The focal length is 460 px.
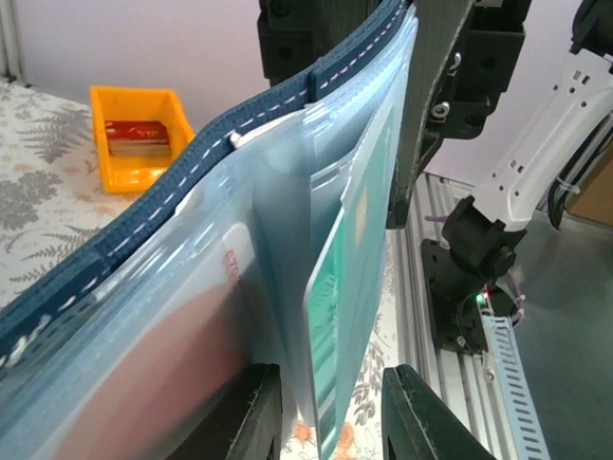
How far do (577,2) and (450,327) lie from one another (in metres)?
0.529

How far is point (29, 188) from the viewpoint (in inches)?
23.29

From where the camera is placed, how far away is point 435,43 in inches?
5.52

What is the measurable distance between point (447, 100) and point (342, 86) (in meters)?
0.106

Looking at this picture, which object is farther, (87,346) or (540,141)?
(540,141)

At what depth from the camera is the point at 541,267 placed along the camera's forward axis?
736 millimetres

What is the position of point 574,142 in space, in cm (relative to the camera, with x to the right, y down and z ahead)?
(27.3, -9.0, 45.2)

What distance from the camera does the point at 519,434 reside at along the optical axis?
19.26 inches

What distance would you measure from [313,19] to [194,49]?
686 mm

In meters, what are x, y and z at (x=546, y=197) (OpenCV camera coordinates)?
(0.465, -0.063, 0.863)

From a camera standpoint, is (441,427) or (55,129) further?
(55,129)

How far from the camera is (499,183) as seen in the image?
19.85 inches

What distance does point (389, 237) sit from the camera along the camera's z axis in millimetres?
697

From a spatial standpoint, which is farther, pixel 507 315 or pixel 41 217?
pixel 507 315

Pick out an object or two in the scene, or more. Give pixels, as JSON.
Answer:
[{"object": "green card", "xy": [352, 279]}]

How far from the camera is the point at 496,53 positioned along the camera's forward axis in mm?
171

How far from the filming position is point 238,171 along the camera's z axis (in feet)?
0.236

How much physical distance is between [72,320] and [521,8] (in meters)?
0.178
